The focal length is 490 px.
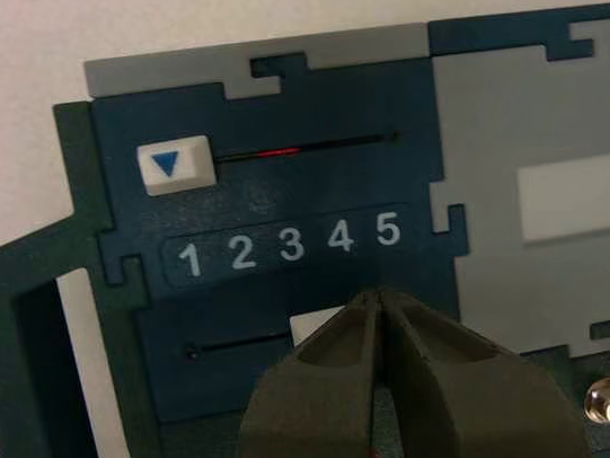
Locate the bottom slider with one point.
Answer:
(310, 325)

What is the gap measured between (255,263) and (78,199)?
5.3 cm

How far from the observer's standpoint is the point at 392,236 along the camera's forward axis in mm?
151

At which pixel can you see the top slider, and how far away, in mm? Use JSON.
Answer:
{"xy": [175, 165], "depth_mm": 130}

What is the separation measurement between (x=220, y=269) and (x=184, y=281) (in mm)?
11

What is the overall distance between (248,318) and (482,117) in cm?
9.5

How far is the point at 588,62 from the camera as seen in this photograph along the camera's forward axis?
14.6 cm

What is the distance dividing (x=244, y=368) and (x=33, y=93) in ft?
0.526

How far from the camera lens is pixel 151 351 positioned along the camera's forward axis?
0.501 ft

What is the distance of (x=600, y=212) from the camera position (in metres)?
0.154

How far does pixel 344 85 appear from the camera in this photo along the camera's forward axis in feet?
0.471

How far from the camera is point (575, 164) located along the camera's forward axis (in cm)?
15.1

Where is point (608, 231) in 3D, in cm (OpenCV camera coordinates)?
(10.2, 0.1, 15.5)

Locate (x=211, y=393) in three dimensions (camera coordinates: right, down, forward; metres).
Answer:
(-0.029, 0.051, 0.155)

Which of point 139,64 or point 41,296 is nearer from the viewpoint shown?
point 139,64

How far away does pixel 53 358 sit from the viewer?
16.5cm

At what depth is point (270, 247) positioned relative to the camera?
0.489 feet

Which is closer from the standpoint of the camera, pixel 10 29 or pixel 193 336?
pixel 193 336

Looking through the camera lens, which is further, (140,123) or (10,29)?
(10,29)
